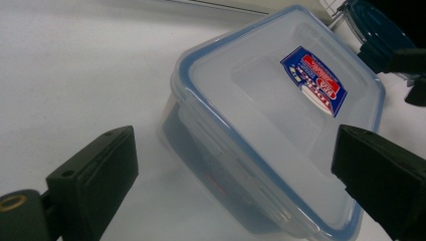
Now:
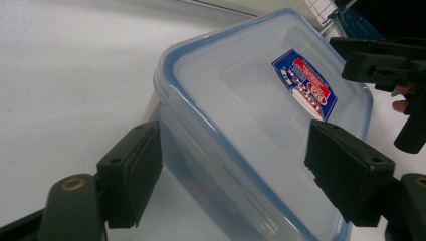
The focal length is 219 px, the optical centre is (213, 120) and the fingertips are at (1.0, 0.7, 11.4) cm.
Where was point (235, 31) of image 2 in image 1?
[245, 32]
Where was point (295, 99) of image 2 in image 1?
[305, 95]
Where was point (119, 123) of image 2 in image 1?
[139, 123]
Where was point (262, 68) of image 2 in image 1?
[271, 66]
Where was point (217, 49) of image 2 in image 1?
[228, 51]
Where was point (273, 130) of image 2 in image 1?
[284, 126]
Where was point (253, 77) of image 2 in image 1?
[263, 76]
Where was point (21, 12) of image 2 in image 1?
[47, 26]
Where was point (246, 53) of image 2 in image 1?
[256, 53]
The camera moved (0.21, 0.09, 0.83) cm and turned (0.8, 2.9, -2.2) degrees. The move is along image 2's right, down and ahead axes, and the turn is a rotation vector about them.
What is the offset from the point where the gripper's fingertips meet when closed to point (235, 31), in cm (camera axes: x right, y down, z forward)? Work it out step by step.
Same point in image 1: (245, 32)
Lens distortion: small
With the camera's turn undone = (245, 32) rotated by (-0.8, -2.9, 2.2) degrees = (237, 37)
Parallax in y = 37 - 31 = 6 px, too small to triangulate
Estimated depth: about 14.0 cm
Right of the camera = (x - centre x) * depth / focal length = (235 - 213) * 14.0 / 219 = 1.4 cm
Down from the camera = (y - centre y) * depth / focal length = (31 - 120) * 14.0 / 219 = -5.7 cm
From the fingertips = (right, down, depth) - fingertips = (1.4, -5.7, 14.0) - (1.0, 0.7, 11.4) = (0.4, -6.4, 2.6) cm
Would closing now pinch that exact spot? no
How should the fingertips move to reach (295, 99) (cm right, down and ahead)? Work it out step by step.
Same point in image 1: (305, 95)
Lens distortion: small
With the camera's turn undone = (305, 95) rotated by (-0.8, -2.9, 2.2) degrees = (293, 102)
Parallax in y = 102 - 99 = 3 px, too small to triangulate
Estimated depth: about 14.0 cm
Right of the camera = (x - centre x) * depth / focal length = (295 - 213) * 14.0 / 219 = 5.2 cm
Down from the camera = (y - centre y) * depth / focal length = (99 - 120) * 14.0 / 219 = -1.3 cm
From the fingertips = (right, down, depth) - fingertips = (5.2, -1.3, 14.0) - (1.0, 0.7, 11.4) = (4.2, -2.0, 2.6) cm
Would closing now pinch that exact spot? no
